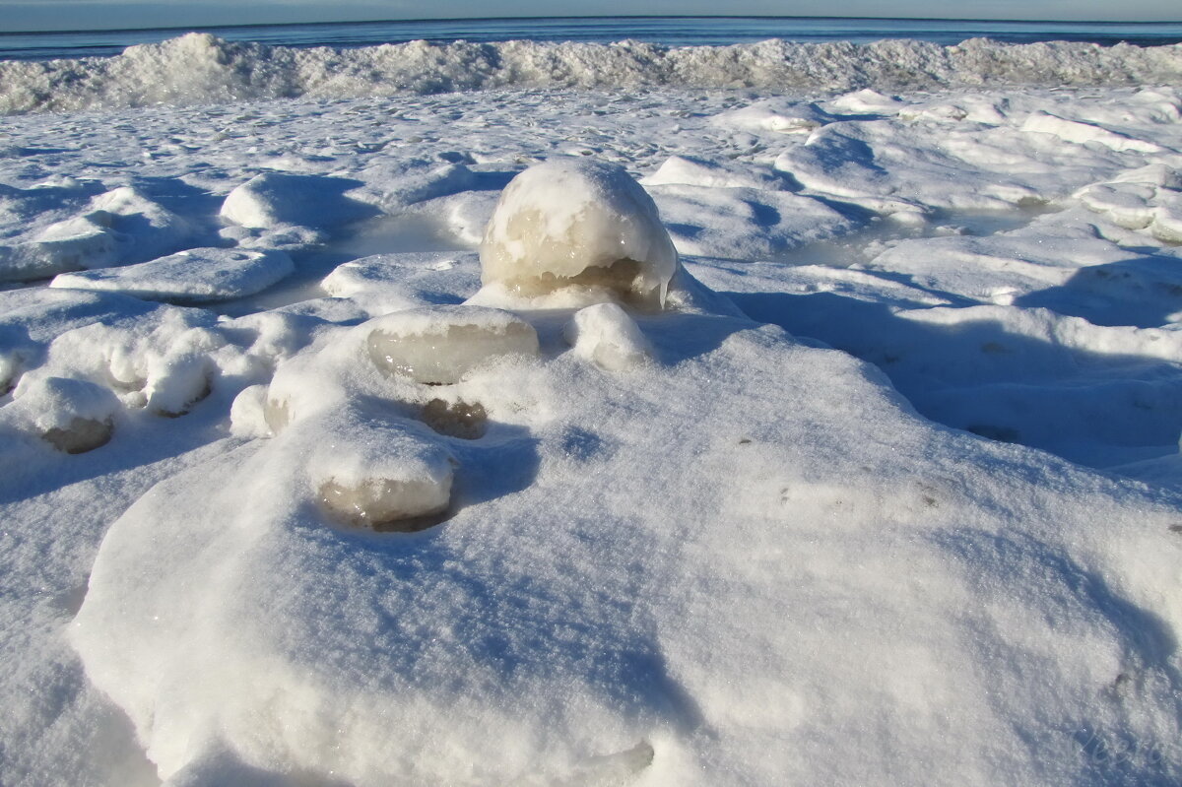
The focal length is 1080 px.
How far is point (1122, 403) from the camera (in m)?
1.966
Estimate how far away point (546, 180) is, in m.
1.937
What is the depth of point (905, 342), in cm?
222.5
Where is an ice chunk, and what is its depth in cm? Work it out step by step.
Pixel: (189, 274)
Endpoints: (49, 284), (291, 267)
Apparent span = √((291 - 49)² + (284 - 267)²) = 243 px
Actual span ≈ 59.9 cm
Depth = focal length · actual span / apparent span = 1080 · 59.9 / 243 = 266.2 cm
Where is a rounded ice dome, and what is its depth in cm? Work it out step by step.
Pixel: (577, 234)
Endpoints: (490, 223), (676, 253)
Apparent span = √((676 - 490)² + (253 - 223)²) = 188 px
Actual span ≈ 34.0 cm
Depth = focal length · actual span / apparent span = 1080 · 34.0 / 188 = 195.3 cm
